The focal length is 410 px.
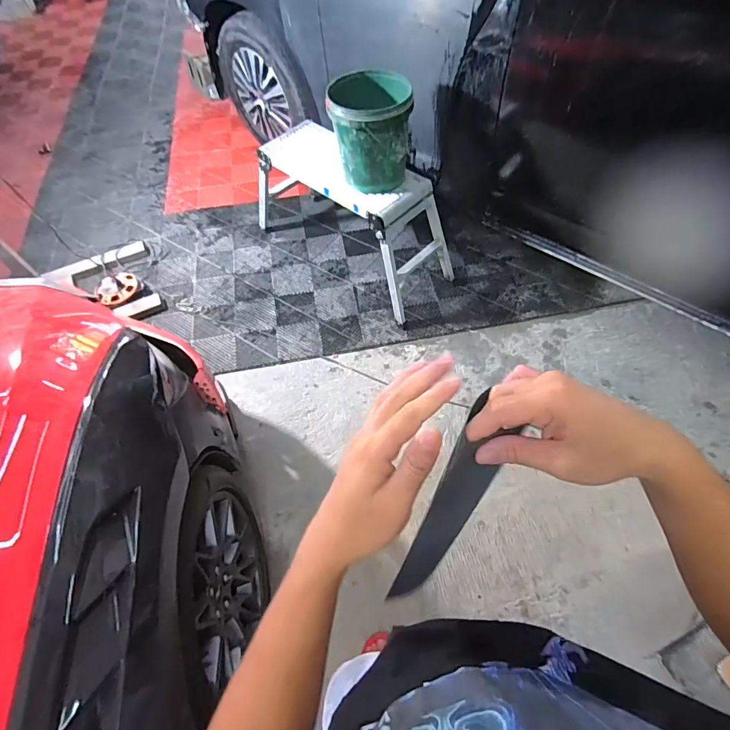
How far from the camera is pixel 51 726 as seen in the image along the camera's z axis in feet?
1.727

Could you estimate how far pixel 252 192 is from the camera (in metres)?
2.615

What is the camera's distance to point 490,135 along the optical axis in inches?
69.16

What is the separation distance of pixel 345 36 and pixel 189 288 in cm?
134.2

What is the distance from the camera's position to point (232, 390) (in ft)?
5.965

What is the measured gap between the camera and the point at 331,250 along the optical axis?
7.497ft

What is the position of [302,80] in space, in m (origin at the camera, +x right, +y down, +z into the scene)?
(-0.306, -1.427, 2.189)

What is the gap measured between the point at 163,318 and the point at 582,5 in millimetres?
1986

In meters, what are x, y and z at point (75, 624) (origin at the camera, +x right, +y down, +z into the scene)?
(-0.421, 0.382, 0.598)

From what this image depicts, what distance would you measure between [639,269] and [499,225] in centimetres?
64.3

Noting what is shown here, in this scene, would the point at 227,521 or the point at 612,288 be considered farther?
the point at 612,288

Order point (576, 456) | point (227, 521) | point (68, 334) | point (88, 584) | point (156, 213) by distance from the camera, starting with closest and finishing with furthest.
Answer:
point (576, 456)
point (88, 584)
point (68, 334)
point (227, 521)
point (156, 213)

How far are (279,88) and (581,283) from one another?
1972 mm

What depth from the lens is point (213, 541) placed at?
1.037 m

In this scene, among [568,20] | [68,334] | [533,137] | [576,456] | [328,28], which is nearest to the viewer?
[576,456]

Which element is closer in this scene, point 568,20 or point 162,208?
point 568,20

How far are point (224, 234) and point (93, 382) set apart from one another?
5.611ft

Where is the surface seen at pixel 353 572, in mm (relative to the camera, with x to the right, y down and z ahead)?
(-37, 696, 1324)

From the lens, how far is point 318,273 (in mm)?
2189

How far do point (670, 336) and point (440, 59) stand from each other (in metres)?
1.525

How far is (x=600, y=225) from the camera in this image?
1728 millimetres

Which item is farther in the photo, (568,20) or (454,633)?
(568,20)

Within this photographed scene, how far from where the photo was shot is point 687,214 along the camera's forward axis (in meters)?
1.546
